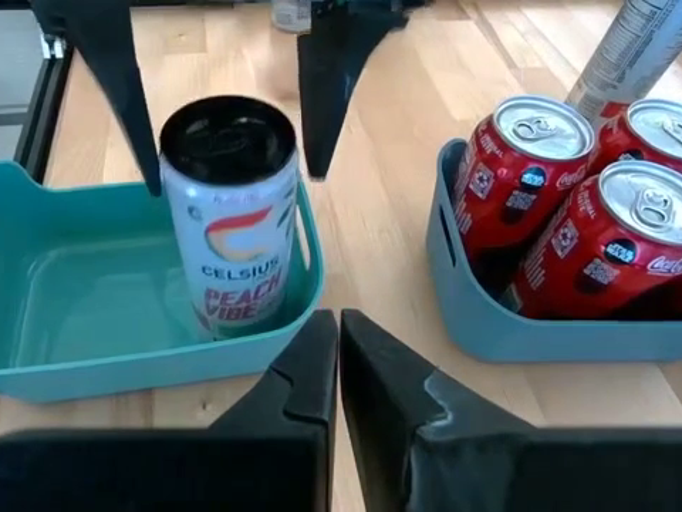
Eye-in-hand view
### I'd like the distance from the camera to point <294, 293>. Measure in meters.
Approx. 0.281 m

### How far does the camera sit from point <50, 300>? Measure in meters.
Approx. 0.294 m

### Is the camera closer to point <189, 239> than to point <84, 258>? Return a boolean.
True

